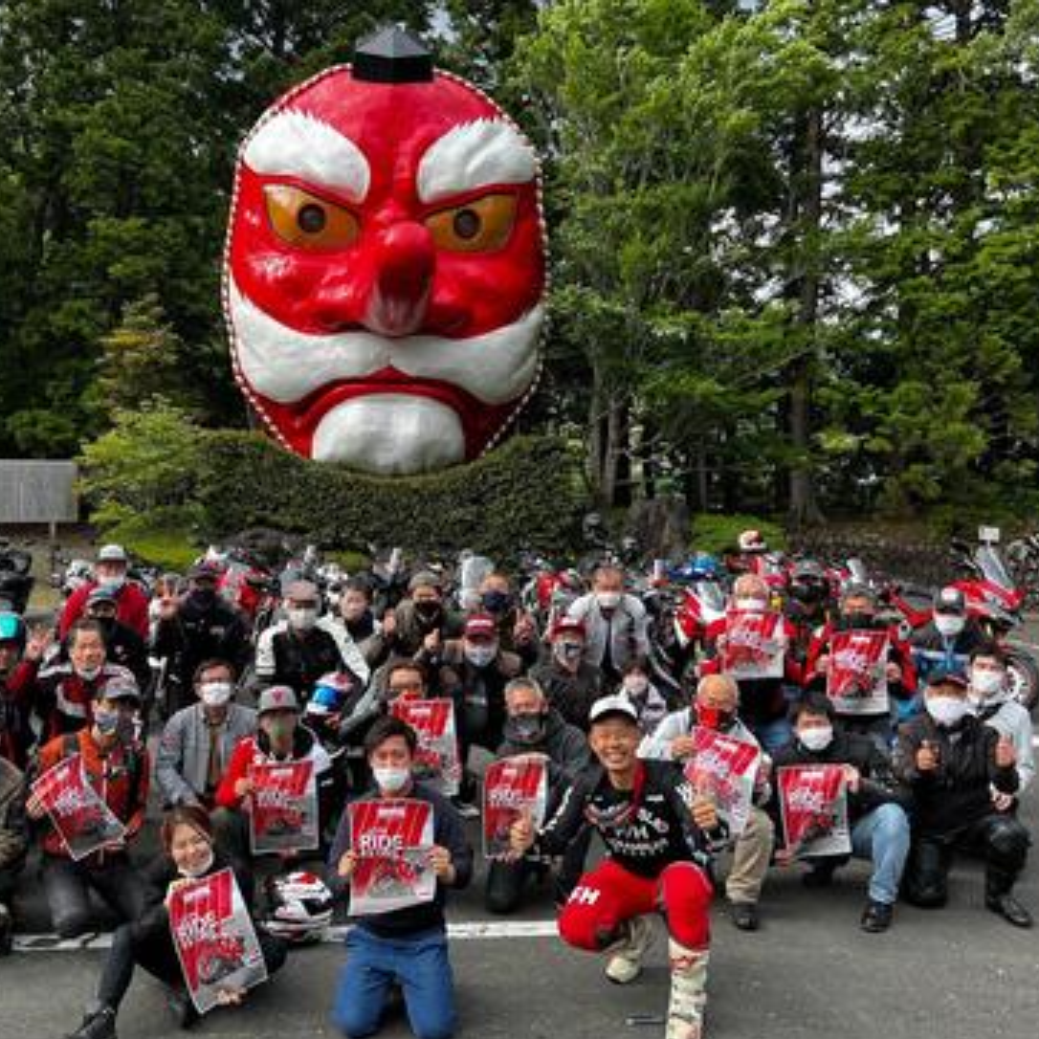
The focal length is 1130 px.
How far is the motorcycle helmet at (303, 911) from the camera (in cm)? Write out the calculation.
Endpoints: (301, 869), (301, 944)
Real size ≈ 30.1 cm
Apparent size = 944 - 869 = 75 px
Distance = focal length · real size / apparent size = 1130 · 30.1 / 75 = 453.5 cm
